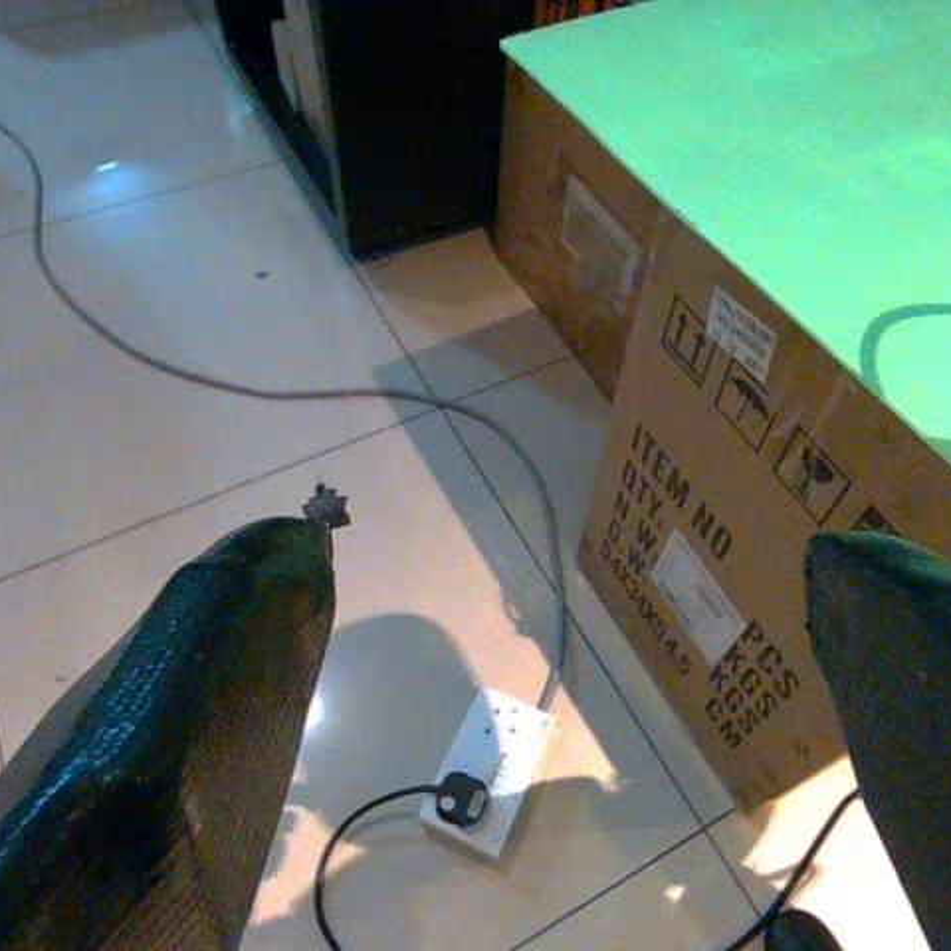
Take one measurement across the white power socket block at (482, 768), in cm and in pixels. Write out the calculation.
Physical size ≈ 7.5 cm
Endpoints: (450, 753), (527, 789)
Size in the image = sqrt((527 - 450)^2 + (789 - 753)^2) = 85 px
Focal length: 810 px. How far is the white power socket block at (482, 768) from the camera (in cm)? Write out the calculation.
Distance from the camera = focal length * physical size / size in the image = 810 * 7.5 / 85 = 71.5 cm
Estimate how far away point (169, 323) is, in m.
0.97
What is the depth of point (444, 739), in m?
0.75
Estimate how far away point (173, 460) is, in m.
0.88
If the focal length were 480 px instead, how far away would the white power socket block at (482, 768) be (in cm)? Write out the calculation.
Distance from the camera = focal length * physical size / size in the image = 480 * 7.5 / 85 = 42.4 cm
